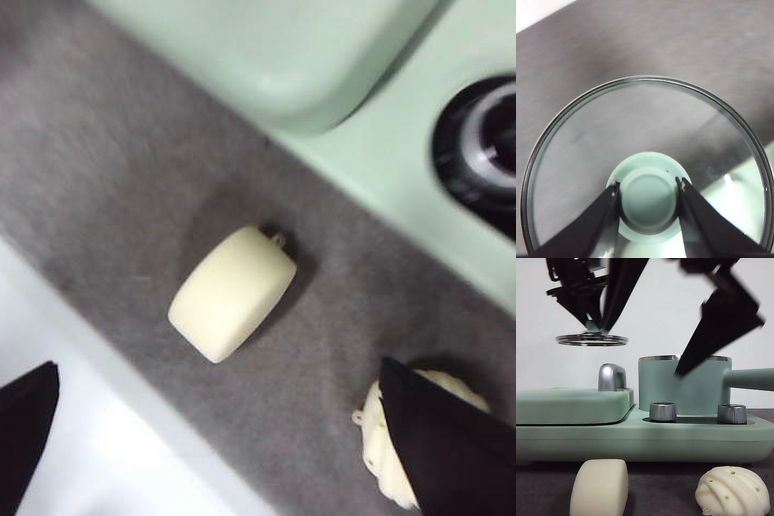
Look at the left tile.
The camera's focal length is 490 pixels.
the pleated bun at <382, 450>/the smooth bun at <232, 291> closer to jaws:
the smooth bun
